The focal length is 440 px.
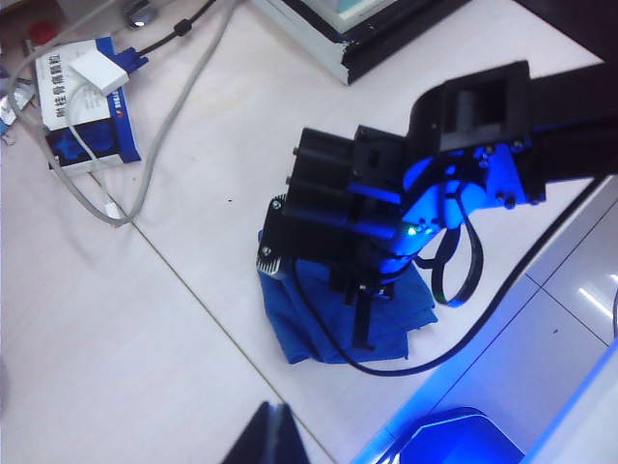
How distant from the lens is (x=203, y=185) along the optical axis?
524 mm

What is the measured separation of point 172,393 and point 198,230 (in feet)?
0.574

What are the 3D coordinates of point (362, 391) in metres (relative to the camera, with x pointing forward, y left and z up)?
(0.437, -0.045, -0.157)

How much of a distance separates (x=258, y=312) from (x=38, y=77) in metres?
0.409

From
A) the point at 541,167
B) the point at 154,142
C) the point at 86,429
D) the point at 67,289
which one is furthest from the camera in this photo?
the point at 154,142

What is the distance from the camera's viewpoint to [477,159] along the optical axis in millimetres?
210

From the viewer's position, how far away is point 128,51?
0.561 m

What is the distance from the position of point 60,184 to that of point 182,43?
254 millimetres

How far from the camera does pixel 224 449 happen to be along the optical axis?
16.24 inches

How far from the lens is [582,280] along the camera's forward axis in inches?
52.80

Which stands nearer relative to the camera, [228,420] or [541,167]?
[541,167]

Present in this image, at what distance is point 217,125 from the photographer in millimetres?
560

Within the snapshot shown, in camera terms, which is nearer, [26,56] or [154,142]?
[154,142]

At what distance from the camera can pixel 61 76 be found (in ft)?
1.806

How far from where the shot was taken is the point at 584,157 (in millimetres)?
198

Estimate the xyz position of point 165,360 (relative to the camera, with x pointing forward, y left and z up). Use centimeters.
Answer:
(44.2, 15.2, -12.7)

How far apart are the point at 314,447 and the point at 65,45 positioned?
571mm

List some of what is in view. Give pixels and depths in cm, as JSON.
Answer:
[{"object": "rag", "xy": [319, 330], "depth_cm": 43.3}, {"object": "tabletop", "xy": [117, 330], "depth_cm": 45.2}]
